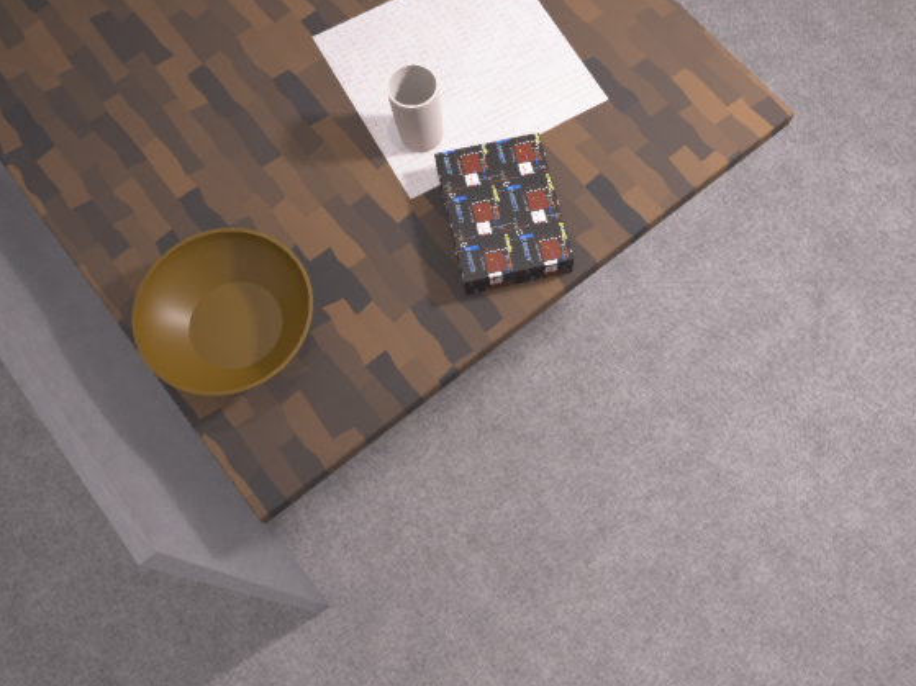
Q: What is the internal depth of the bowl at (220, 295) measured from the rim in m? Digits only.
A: 0.050
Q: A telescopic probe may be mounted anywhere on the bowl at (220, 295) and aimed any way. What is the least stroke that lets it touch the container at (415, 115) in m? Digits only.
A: 0.205
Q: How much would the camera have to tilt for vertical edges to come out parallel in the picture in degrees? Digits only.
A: 70
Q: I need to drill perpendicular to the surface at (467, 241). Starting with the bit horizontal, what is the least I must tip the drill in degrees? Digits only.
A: 90
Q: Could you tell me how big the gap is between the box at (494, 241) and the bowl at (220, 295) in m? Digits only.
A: 0.173
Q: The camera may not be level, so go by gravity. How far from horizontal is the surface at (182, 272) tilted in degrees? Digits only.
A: 49
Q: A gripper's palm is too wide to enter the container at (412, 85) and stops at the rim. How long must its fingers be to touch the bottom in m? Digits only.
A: 0.101
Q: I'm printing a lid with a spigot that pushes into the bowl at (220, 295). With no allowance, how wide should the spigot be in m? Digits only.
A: 0.196
